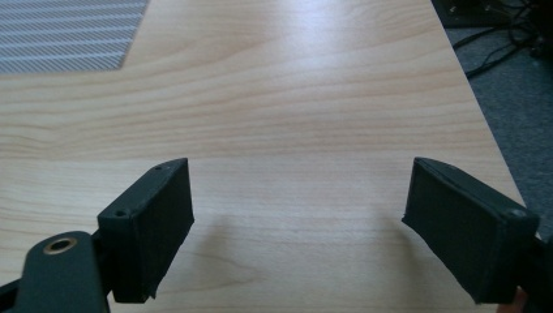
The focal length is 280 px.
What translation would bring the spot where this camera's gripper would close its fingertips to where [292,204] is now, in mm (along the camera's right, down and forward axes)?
(-2, 13, 5)

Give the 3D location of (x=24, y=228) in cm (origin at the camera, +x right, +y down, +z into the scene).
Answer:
(-10.7, 3.1, 11.9)

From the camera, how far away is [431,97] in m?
0.142

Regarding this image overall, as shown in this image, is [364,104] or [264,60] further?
[264,60]

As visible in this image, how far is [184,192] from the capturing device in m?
0.085

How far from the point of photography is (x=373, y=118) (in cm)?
13.7

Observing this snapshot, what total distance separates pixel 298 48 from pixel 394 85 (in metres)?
0.058

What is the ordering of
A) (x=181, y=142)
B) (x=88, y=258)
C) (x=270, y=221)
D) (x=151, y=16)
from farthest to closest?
(x=151, y=16)
(x=181, y=142)
(x=270, y=221)
(x=88, y=258)

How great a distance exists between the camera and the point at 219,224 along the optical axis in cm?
11.5

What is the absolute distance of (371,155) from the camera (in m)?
0.127

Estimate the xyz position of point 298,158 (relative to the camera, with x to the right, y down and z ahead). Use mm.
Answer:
(10, 1, 129)

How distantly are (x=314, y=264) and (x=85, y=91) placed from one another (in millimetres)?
153

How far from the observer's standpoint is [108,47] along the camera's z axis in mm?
175

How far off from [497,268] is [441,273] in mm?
45

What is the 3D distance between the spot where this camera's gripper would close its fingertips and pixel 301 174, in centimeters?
1.2

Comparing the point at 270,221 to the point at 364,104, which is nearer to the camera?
the point at 270,221

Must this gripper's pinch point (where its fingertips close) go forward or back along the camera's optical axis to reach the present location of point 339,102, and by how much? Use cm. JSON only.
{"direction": "forward", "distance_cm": 3.1}

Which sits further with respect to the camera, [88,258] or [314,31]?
[314,31]

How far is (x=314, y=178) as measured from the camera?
123mm

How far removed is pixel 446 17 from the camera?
4.174 ft

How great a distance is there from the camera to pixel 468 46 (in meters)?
1.178

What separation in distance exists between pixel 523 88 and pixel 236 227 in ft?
4.436

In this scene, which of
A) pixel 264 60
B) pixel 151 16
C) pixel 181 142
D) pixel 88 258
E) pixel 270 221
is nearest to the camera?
pixel 88 258

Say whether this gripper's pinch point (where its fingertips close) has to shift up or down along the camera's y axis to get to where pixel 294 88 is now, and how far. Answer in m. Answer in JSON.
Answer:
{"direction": "up", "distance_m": 0.043}

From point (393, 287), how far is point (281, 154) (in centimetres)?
6.8

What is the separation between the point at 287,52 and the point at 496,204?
131 millimetres

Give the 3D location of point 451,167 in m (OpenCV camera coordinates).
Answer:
(0.051, 0.003, 0.081)
